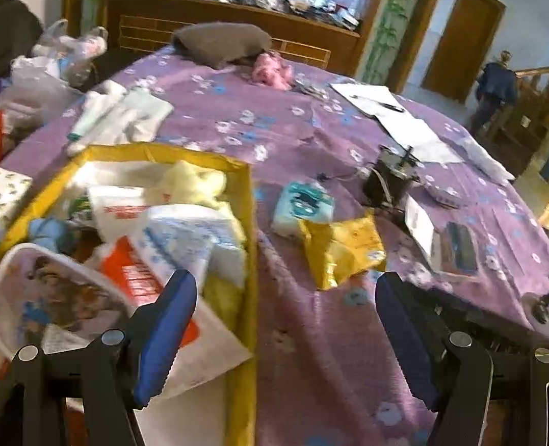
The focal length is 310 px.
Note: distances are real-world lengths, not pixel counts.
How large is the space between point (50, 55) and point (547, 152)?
282.1 centimetres

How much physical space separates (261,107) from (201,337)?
1.346 ft

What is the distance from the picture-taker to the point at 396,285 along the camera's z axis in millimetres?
102

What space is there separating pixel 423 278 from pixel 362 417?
0.173 meters

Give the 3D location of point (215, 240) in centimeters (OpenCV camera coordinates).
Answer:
(-3.3, 1.0, 17.4)

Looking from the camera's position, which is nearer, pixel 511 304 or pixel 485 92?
pixel 511 304

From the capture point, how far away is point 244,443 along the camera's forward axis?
122 millimetres

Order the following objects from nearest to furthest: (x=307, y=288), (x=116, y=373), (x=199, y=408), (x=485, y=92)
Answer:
(x=116, y=373), (x=199, y=408), (x=307, y=288), (x=485, y=92)

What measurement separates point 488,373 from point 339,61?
1.359m

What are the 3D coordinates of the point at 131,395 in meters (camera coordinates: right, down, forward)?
(-0.034, 0.042, 0.061)

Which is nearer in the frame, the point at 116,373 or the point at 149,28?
the point at 116,373

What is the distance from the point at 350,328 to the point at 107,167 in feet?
0.904

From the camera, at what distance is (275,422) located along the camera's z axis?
0.168m

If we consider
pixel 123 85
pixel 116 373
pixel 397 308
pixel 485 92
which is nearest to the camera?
pixel 116 373

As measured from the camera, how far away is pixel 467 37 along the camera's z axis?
3.362 metres

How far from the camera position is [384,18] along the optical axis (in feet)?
3.757

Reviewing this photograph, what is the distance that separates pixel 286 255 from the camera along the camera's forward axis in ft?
0.929

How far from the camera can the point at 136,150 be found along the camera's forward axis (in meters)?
0.288

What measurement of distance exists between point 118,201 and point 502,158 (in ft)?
10.376

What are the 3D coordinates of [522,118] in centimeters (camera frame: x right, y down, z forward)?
(272.7, -109.6, 251.8)

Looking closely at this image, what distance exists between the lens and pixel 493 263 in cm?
34.0

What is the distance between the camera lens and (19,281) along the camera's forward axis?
0.122m

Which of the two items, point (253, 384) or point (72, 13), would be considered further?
point (72, 13)
